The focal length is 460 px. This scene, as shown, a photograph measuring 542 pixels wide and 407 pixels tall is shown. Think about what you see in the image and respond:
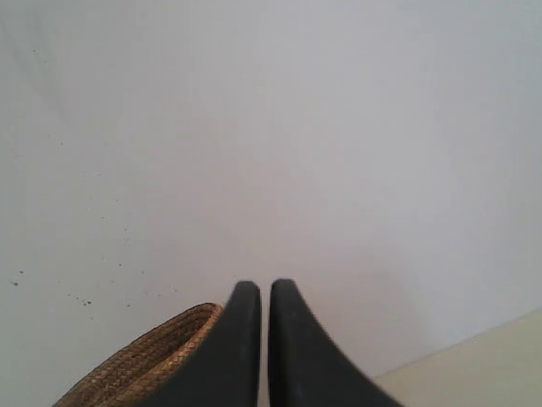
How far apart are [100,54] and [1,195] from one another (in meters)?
0.158

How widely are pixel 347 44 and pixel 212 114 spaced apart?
14.9 cm

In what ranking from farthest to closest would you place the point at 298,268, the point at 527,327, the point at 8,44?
the point at 527,327, the point at 298,268, the point at 8,44

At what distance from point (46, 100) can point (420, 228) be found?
0.407 meters

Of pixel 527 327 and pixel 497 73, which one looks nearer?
pixel 497 73

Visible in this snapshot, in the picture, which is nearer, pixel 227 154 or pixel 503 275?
pixel 227 154

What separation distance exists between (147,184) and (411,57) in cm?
29.3

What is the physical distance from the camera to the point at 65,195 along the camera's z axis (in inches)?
17.19

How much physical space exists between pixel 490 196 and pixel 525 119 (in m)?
0.091

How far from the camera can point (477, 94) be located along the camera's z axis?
493 mm

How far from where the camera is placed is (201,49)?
43.4cm

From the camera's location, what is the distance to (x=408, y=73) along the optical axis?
475 millimetres

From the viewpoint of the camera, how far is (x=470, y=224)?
0.547 meters

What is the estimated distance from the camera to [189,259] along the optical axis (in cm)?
47.8

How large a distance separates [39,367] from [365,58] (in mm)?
442

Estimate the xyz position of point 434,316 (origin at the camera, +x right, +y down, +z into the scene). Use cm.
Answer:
(20.9, 14.4, 60.6)

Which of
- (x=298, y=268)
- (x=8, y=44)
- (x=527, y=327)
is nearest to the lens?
(x=8, y=44)

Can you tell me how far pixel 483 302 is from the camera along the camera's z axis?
0.601 m

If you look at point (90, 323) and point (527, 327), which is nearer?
point (90, 323)

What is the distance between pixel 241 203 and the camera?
47.8 cm

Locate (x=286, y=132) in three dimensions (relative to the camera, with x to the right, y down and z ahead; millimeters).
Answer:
(15, -72, 468)

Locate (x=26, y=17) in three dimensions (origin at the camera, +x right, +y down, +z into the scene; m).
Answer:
(-0.212, -0.161, 0.402)

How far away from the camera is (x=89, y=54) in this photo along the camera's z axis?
415 millimetres
